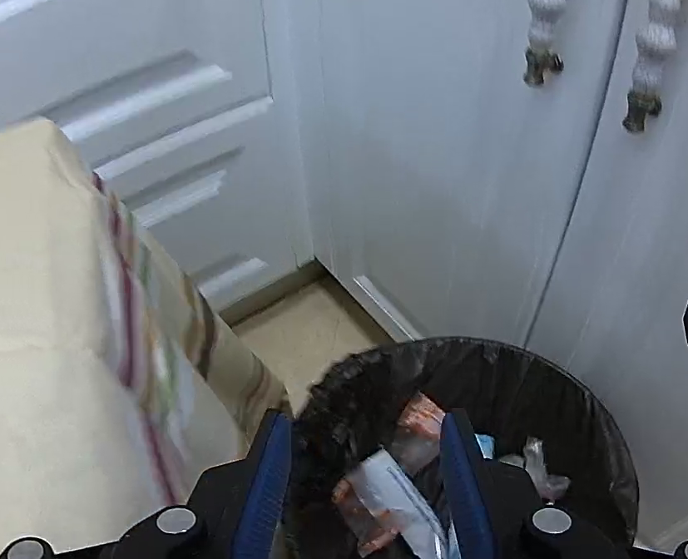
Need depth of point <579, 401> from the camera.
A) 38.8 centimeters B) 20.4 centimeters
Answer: A
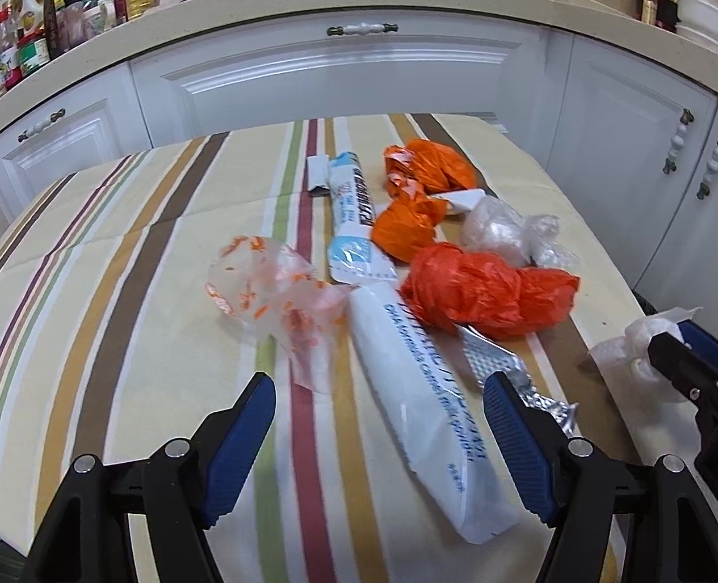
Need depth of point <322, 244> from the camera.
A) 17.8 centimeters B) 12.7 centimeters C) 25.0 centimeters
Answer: C
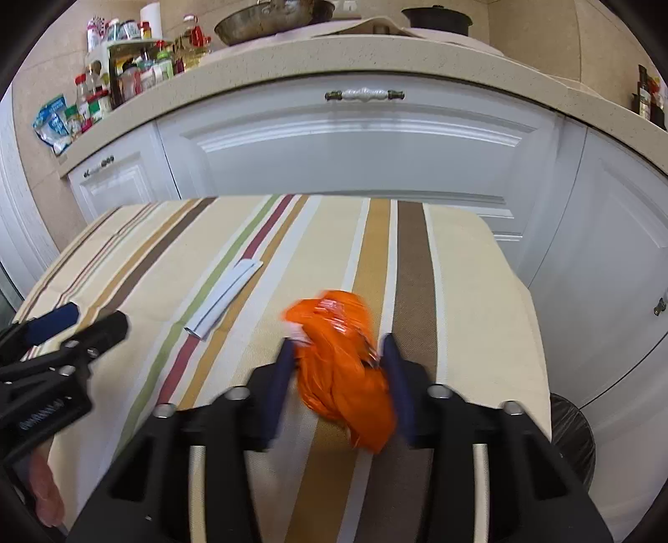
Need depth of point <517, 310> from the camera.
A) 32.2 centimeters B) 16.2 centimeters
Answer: B
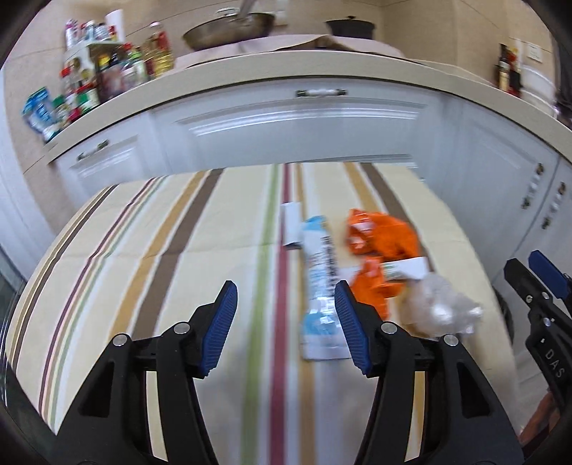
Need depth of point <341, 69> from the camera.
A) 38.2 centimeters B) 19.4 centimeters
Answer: A
